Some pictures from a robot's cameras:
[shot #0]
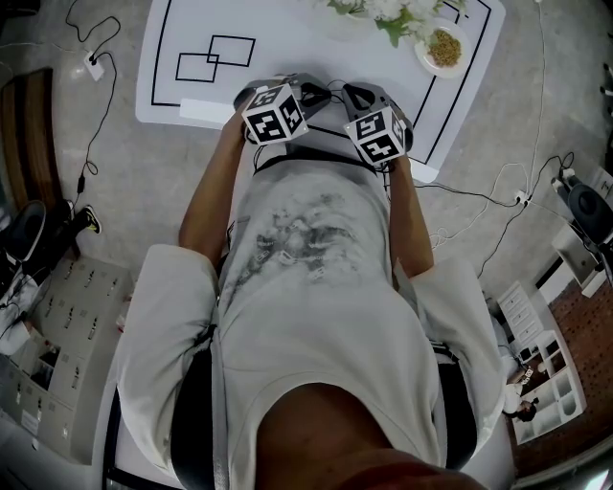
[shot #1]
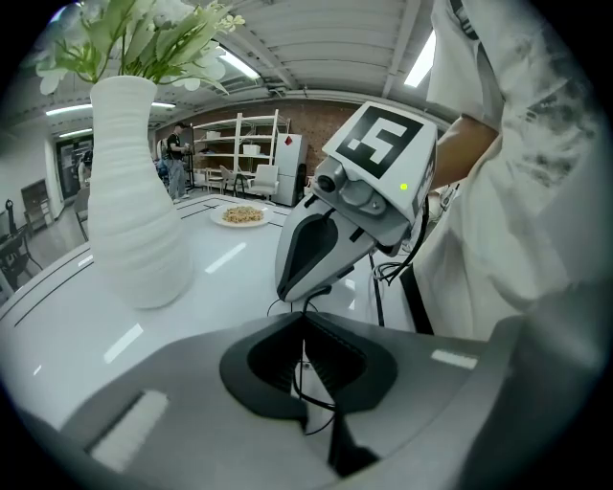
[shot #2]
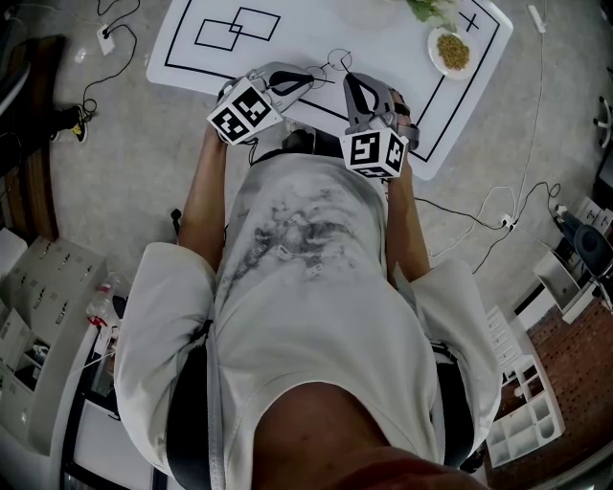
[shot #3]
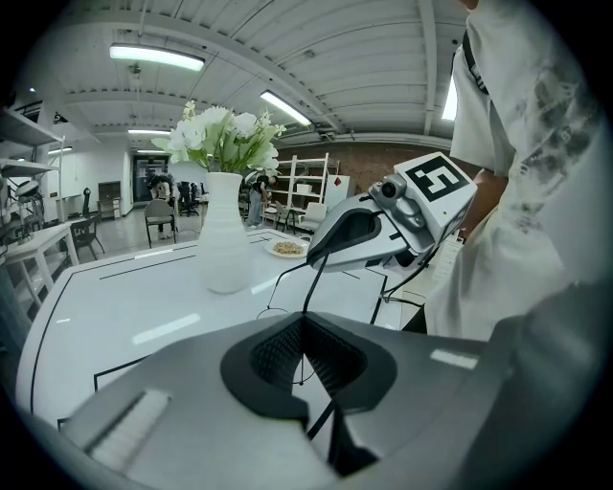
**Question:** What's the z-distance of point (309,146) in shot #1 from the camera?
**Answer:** Approx. 304.5 cm.

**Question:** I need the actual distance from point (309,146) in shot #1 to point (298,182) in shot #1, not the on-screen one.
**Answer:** Approx. 99.9 cm.

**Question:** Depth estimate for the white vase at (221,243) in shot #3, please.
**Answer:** Approx. 20.3 cm.

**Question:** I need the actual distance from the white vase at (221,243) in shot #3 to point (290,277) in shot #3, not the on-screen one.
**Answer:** Approx. 17.6 cm.

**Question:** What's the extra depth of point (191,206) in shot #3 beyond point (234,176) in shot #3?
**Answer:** Approx. 377.7 cm.

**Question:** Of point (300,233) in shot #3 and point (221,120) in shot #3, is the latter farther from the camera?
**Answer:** No.

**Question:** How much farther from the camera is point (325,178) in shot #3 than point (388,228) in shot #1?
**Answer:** 315.3 cm.

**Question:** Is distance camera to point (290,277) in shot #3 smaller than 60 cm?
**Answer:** Yes.

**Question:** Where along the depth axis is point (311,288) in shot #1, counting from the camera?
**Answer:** Approx. 12.3 cm.

